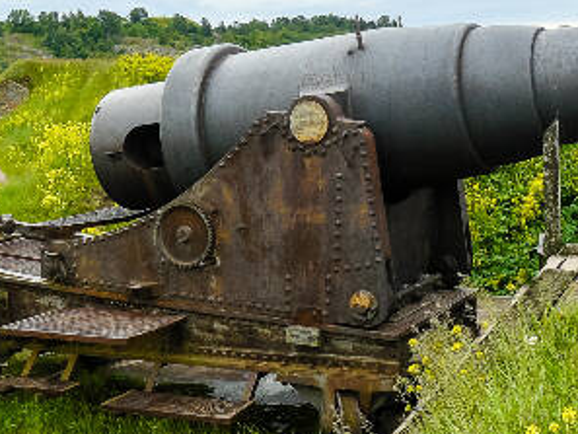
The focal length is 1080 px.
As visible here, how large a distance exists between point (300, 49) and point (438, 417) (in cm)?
241

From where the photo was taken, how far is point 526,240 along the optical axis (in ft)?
30.9

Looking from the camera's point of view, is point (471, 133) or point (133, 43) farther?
point (133, 43)

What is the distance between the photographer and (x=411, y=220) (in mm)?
6015

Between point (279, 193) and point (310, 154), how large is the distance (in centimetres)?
27

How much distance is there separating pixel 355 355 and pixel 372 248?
1.88 ft

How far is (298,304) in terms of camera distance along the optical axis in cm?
546

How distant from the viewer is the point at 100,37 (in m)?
64.6

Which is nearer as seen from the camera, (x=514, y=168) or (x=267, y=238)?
(x=267, y=238)

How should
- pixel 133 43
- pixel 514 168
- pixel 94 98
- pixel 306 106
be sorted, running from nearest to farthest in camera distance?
1. pixel 306 106
2. pixel 514 168
3. pixel 94 98
4. pixel 133 43

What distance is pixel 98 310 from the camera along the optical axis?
6.09 m

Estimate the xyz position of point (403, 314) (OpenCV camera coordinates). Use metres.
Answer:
(0.60, 0.51, 5.57)

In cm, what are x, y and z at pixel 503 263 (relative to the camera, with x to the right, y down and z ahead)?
(184, 40, 915)

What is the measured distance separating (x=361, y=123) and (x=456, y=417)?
5.45ft

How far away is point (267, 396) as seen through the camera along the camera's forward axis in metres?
7.03

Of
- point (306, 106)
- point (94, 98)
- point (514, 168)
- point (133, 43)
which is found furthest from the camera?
point (133, 43)

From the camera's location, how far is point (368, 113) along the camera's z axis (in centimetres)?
548

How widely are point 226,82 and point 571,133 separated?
74.0 inches

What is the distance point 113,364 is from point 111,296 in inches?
64.2

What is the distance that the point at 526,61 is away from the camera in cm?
531

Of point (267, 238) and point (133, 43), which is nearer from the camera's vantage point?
point (267, 238)

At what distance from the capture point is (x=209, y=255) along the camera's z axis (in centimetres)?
567

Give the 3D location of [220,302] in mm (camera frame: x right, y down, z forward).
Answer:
(-358, 452, 5703)
